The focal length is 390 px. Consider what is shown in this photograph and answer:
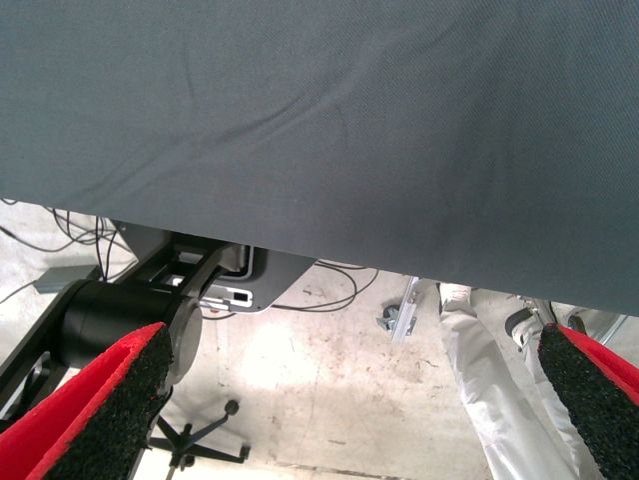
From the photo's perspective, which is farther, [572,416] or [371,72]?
[371,72]

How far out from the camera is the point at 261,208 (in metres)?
0.229

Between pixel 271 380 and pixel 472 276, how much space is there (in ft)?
5.303

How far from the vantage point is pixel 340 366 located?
163.1 centimetres

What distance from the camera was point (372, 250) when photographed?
0.240 meters

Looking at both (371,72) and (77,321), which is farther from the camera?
(77,321)

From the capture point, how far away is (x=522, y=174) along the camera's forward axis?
20.4cm

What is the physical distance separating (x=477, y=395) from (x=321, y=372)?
0.747 m

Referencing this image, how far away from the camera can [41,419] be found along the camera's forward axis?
64 millimetres

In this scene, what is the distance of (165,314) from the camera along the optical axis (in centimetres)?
51.7

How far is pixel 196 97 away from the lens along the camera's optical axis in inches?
7.66

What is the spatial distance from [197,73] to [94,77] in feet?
0.177

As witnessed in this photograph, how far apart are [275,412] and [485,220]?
6.101ft

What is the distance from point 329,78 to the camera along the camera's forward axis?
18.5 cm

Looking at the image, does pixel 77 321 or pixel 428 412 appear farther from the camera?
pixel 428 412

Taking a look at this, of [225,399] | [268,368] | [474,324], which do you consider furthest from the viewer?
[225,399]

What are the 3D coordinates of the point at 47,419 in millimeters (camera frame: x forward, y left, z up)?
(64, 46, -29)

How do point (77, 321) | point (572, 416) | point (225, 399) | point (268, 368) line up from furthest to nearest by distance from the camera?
point (225, 399) > point (268, 368) > point (77, 321) > point (572, 416)

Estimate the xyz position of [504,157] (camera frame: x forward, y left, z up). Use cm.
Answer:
(20.0, -9.5, 4.7)

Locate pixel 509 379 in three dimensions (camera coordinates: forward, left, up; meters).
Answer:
(1.104, -0.542, -0.382)

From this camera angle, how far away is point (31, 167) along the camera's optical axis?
22.3cm

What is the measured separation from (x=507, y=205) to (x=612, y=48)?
0.273ft

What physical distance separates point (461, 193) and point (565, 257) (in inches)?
3.20
